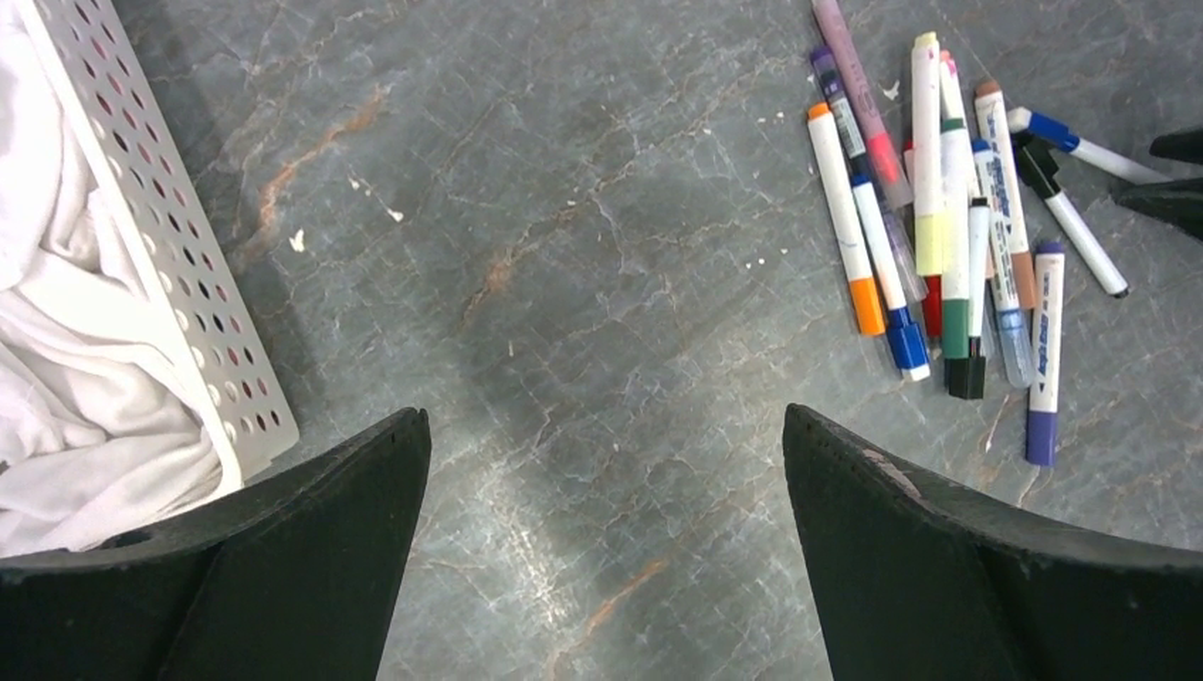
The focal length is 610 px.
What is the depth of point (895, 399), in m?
0.329
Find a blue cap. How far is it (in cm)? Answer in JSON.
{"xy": [1041, 422], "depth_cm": 33.1}
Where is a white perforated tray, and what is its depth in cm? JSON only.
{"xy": [94, 71], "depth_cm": 23.2}
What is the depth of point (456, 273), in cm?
30.0
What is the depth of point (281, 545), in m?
0.082
